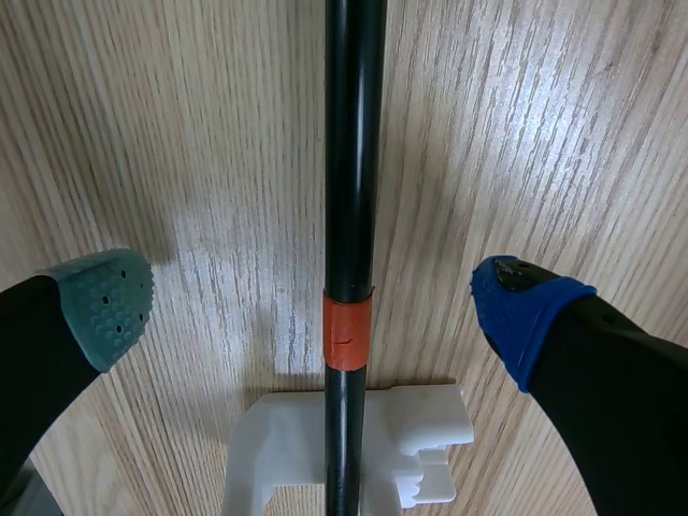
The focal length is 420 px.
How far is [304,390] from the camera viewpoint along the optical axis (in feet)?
0.515

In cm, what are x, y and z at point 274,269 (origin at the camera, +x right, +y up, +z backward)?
(-2.3, -0.4, -12.7)

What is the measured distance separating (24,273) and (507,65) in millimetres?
143

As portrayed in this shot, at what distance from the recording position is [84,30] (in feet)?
0.293

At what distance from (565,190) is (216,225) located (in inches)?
3.91

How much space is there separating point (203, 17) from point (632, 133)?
0.111m

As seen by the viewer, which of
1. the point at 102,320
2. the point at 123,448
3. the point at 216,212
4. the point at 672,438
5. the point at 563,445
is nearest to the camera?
the point at 672,438

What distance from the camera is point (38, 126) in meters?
0.099

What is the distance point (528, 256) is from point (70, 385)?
0.409 ft

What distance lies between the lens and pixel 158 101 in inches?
3.89

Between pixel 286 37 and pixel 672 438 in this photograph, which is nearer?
pixel 672 438

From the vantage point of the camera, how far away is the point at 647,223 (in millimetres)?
127

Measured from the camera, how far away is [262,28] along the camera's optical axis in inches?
3.63

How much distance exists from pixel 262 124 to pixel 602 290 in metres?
0.121

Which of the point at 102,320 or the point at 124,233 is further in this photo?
the point at 124,233

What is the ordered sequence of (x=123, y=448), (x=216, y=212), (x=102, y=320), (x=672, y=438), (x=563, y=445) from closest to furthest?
(x=672, y=438) < (x=102, y=320) < (x=216, y=212) < (x=123, y=448) < (x=563, y=445)

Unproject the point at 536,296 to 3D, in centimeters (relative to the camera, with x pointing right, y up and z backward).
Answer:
(3.9, -0.8, -8.8)

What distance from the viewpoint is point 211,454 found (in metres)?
0.172

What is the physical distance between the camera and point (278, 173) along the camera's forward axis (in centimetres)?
11.1

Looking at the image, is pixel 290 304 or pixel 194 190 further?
pixel 290 304

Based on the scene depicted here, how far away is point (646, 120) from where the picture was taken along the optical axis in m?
0.110

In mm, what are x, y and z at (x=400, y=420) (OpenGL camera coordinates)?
(17, -57, -145)

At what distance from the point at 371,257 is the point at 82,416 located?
0.131 meters
